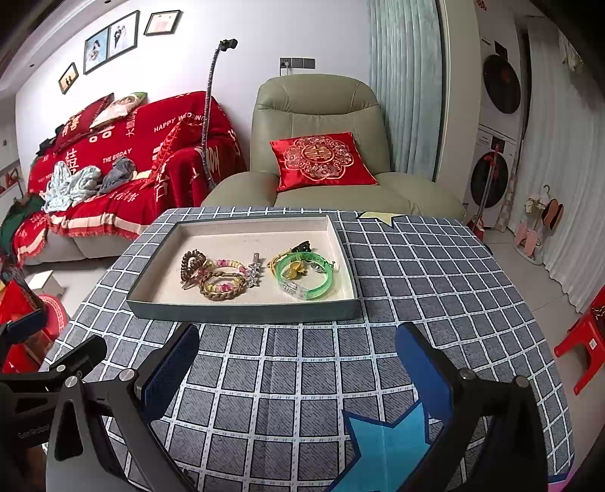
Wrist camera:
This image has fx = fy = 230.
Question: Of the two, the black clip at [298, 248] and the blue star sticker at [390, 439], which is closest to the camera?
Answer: The blue star sticker.

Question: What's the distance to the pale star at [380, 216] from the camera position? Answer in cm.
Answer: About 48.4 centimetres.

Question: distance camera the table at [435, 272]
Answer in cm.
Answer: About 33.1 centimetres.

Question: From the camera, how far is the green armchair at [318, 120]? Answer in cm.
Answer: About 110.5 centimetres.

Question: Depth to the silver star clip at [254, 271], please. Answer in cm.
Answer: About 32.5 centimetres.

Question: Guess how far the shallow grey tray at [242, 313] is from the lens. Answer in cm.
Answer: About 24.9 centimetres.

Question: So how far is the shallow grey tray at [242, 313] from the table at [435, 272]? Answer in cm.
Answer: About 30.0 centimetres.

